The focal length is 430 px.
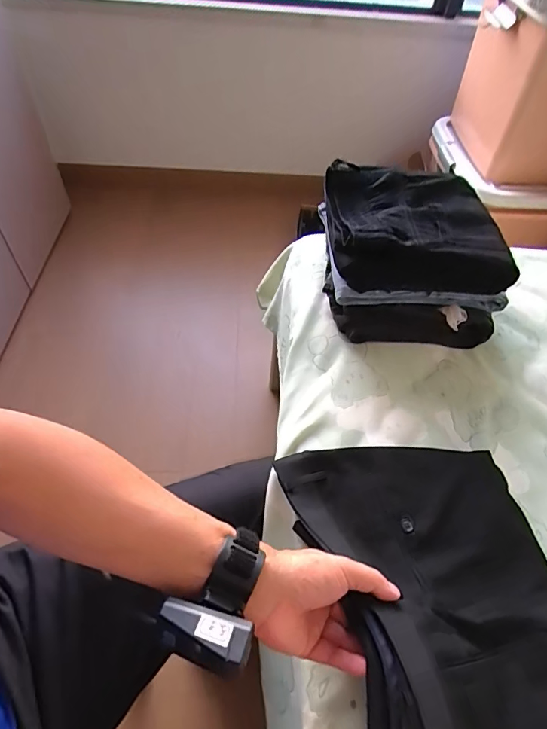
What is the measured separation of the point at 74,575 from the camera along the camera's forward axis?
0.438m

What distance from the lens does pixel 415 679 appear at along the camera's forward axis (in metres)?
0.343

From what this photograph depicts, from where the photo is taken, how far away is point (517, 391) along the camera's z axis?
0.646m

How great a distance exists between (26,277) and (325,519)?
1284 millimetres

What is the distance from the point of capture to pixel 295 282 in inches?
29.85

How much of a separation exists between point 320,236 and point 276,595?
0.669m

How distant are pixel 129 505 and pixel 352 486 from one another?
0.918 feet

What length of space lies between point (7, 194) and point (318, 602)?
1197 millimetres

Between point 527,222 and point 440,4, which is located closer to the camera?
point 527,222

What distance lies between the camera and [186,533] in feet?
1.105

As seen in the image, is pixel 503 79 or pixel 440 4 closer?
pixel 503 79

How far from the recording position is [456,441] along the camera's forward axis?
590mm

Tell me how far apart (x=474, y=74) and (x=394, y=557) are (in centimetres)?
157.7

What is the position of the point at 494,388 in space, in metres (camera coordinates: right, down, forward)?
(0.330, 0.035, 0.649)

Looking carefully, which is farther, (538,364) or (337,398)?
(538,364)

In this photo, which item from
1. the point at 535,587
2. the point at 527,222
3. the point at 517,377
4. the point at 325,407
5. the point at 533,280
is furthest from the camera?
the point at 527,222

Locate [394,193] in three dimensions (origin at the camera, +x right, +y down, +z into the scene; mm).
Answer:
(196, -276, 703)

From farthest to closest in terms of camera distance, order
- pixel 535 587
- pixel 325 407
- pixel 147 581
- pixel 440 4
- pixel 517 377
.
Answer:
pixel 440 4 > pixel 517 377 > pixel 325 407 > pixel 535 587 > pixel 147 581

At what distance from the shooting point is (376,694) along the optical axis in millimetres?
342

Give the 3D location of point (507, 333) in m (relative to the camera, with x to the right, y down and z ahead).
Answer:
(0.388, -0.051, 0.721)

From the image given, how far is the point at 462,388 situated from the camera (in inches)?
25.39

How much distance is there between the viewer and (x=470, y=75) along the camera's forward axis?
143.1 cm

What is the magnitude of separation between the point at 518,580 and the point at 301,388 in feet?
1.115
